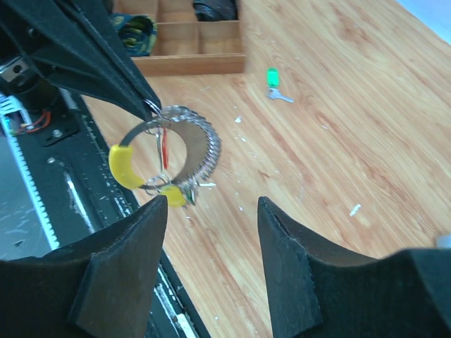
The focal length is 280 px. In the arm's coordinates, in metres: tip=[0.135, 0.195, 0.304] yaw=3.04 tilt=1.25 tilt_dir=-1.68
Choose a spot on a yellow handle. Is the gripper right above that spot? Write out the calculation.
Yellow handle: pixel (120, 158)
Going straight down, the gripper lands at: (217, 251)
Offset right in the image: about -0.068 m
Offset up in the image: about 0.041 m
Image right, in the arm's axes = (cos(yaw), sin(yaw)) = (cos(3.04), sin(3.04)) = (-0.995, 0.101)
Image up, in the arm's axes = (-sin(yaw), cos(yaw)) = (-0.101, -0.995)
Move = offset right * image right + offset up * image up = -0.068 * (-0.995, 0.101) + 0.041 * (-0.101, -0.995) = (0.064, -0.048) m
Target = tip + move = (0.135, 0.195) + (0.064, -0.048) = (0.199, 0.147) m
Length of the move = sqrt(0.064^2 + (-0.048)^2) = 0.080 m
Lined up (within 0.02 m)? 0.080 >= 0.02, so no
